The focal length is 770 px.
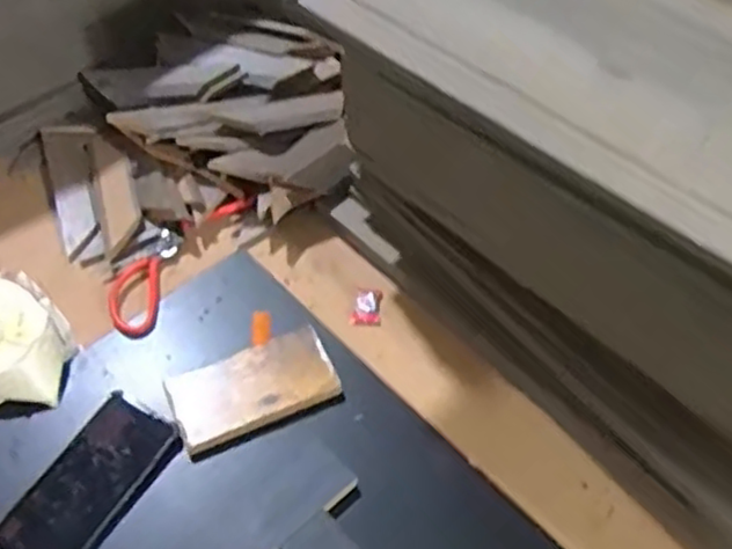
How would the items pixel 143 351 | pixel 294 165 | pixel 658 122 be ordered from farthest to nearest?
pixel 294 165 > pixel 143 351 > pixel 658 122

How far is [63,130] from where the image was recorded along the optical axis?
2.962 ft

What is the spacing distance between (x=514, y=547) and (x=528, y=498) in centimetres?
4.6

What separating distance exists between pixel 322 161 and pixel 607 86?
0.358 m

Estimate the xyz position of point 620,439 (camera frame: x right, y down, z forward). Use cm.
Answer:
(23.0, 14.9, 69.7)

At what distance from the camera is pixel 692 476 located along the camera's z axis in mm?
655

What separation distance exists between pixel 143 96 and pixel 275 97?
147 mm

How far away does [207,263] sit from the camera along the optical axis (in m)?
0.843

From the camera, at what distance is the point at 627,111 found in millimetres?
540

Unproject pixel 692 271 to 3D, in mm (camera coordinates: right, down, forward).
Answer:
(245, -2, 581)

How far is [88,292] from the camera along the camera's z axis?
0.791 meters

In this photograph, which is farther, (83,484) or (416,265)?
(416,265)

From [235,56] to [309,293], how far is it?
0.290m

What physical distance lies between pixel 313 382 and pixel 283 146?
0.267m

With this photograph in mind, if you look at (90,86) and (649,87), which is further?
(90,86)

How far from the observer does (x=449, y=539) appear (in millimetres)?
665

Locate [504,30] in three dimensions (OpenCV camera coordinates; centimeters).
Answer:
(10.3, -18.1, 57.5)

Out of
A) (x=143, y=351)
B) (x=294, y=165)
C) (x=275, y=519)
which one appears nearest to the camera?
(x=275, y=519)

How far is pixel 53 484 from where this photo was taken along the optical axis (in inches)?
26.37

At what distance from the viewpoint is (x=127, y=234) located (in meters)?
0.827

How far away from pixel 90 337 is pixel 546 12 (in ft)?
1.681

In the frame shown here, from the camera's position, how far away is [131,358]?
747 millimetres
